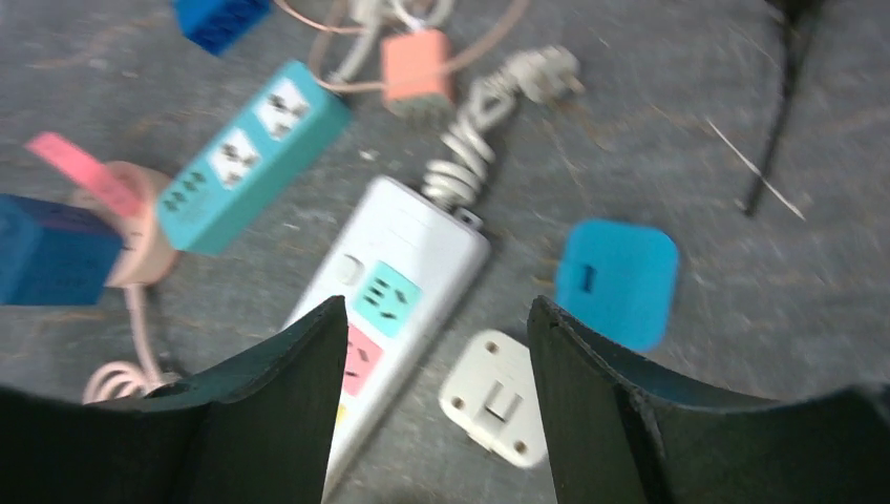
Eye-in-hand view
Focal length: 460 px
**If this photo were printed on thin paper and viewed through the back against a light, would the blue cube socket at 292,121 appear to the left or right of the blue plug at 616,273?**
Right.

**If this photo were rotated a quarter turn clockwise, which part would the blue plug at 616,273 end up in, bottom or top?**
Bottom.

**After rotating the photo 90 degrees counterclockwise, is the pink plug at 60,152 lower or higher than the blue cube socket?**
Lower.

